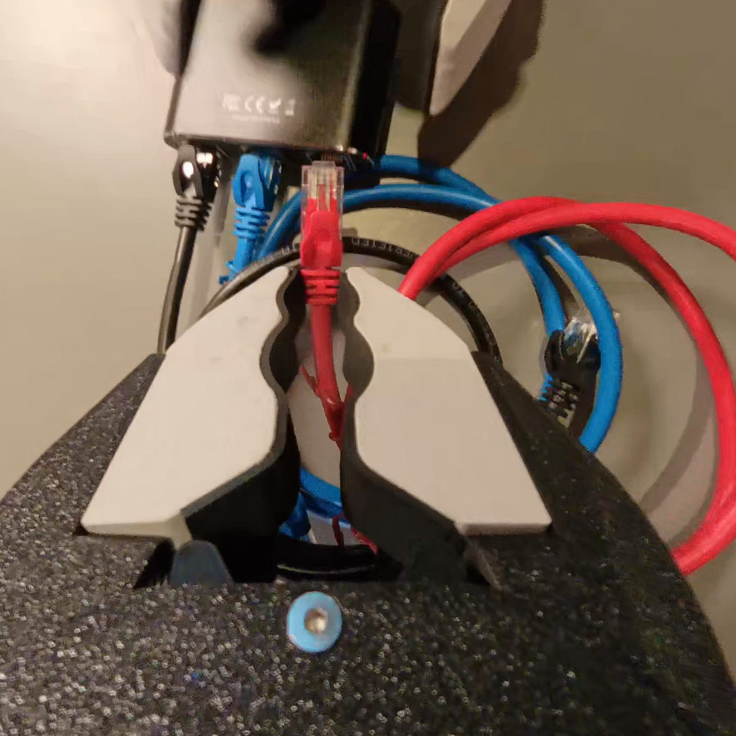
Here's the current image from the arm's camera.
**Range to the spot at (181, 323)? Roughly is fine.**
Somewhere near 17 centimeters.

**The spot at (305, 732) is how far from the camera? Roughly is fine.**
Its depth is about 5 centimeters.

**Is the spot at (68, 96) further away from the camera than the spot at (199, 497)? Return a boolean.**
True

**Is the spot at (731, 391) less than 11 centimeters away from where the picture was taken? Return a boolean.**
False

